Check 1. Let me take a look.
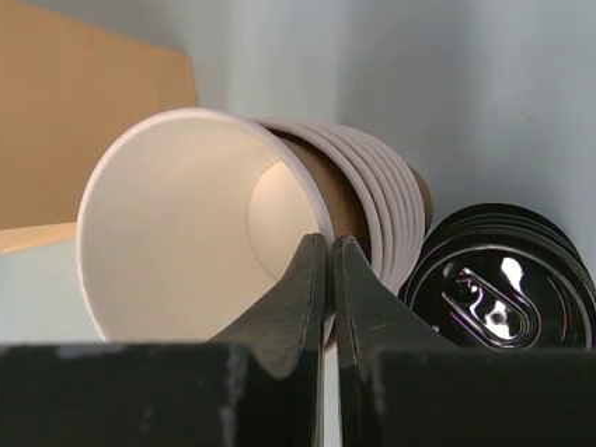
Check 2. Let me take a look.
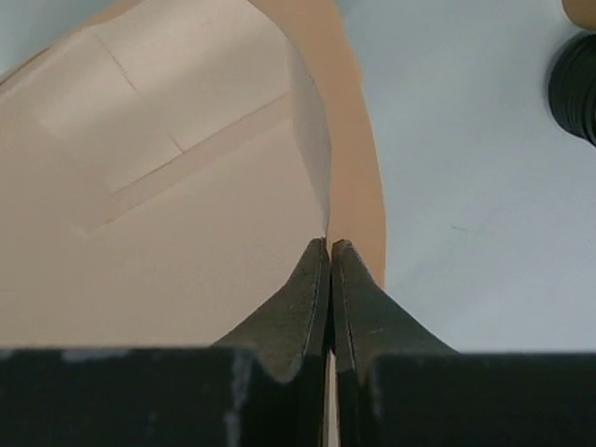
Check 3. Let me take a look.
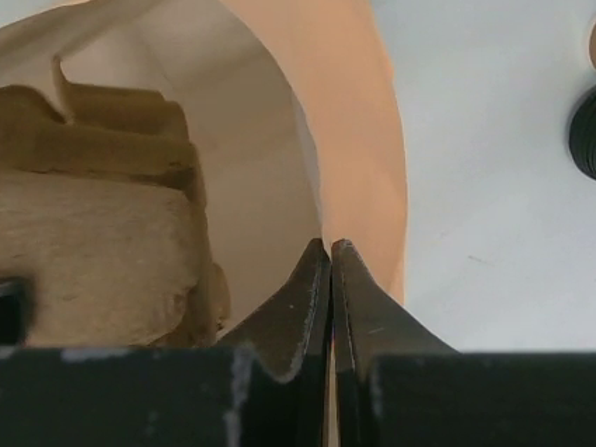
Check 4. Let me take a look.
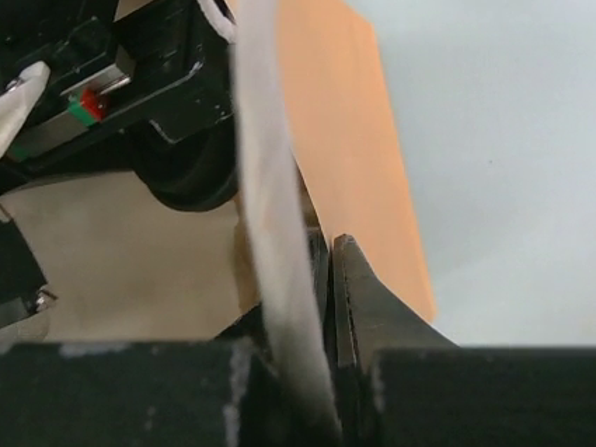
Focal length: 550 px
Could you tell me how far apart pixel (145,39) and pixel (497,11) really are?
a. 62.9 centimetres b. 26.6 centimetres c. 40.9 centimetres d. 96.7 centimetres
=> c. 40.9 centimetres
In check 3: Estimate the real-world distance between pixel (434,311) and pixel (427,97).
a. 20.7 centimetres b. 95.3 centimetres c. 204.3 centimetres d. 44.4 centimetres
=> a. 20.7 centimetres
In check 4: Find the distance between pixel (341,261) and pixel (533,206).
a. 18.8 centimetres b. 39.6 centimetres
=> b. 39.6 centimetres
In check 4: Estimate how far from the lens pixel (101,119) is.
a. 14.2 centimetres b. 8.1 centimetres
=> a. 14.2 centimetres
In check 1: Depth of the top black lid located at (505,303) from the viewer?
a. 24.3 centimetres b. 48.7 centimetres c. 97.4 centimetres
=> a. 24.3 centimetres
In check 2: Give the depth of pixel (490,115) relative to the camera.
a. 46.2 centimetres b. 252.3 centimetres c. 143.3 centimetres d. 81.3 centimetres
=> a. 46.2 centimetres
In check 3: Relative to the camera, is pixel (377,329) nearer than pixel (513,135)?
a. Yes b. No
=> a. Yes
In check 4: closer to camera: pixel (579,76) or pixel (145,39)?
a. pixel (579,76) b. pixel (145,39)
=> b. pixel (145,39)
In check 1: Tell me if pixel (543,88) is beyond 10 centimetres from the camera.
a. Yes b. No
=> a. Yes
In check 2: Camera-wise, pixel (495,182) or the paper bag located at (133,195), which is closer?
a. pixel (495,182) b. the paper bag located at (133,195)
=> b. the paper bag located at (133,195)
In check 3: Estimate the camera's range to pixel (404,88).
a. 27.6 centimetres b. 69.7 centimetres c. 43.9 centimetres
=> c. 43.9 centimetres
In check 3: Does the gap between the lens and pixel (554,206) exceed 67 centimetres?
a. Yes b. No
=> b. No
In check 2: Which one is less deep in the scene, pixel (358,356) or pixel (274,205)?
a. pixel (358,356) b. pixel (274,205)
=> a. pixel (358,356)
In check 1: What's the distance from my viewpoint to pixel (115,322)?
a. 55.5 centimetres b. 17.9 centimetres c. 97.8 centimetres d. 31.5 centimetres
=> b. 17.9 centimetres
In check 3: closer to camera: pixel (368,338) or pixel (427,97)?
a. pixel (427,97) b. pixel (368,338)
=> b. pixel (368,338)
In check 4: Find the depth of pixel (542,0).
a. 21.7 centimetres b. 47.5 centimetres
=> b. 47.5 centimetres
